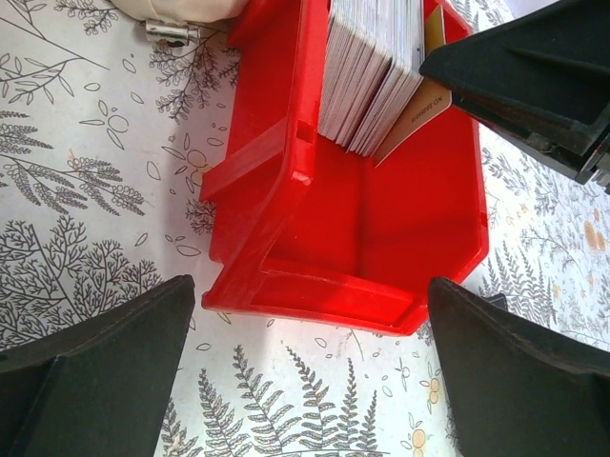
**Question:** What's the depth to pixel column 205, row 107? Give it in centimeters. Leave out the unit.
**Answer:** 20.8

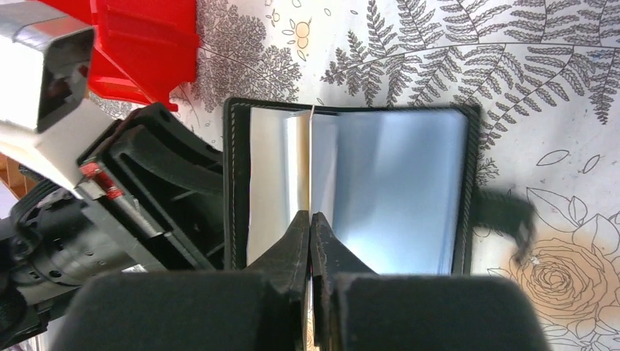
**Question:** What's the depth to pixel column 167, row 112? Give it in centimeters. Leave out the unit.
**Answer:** 18.0

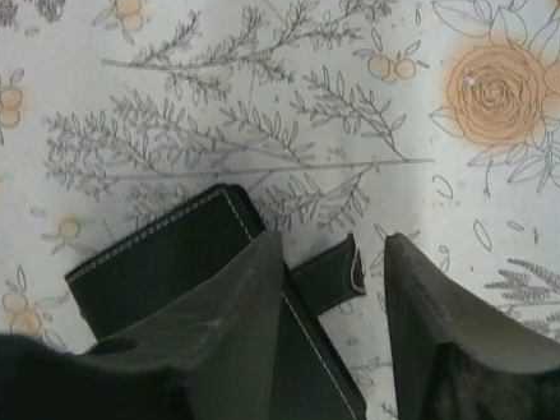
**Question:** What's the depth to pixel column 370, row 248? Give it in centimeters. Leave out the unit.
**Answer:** 21.9

